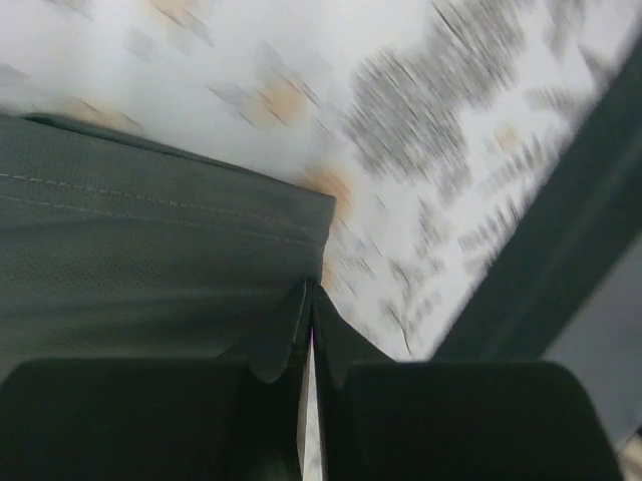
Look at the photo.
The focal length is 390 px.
Looking at this photo, what's the depth of the surface at (84, 276), in metres?
Answer:
0.131 metres
Determine whether the surface at (461, 16) or the surface at (606, 73) is closer to the camera.
Answer:
the surface at (461, 16)
Determine the distance from the surface at (599, 332) to the surface at (461, 16). (Unit: metres)
Answer:
0.308 metres
Looking at this photo, what's the depth of the surface at (53, 188), in metres?
Answer:
0.116 metres
Which of these two is further from the camera: the surface at (599, 332), the surface at (166, 269)?
Answer:
the surface at (599, 332)
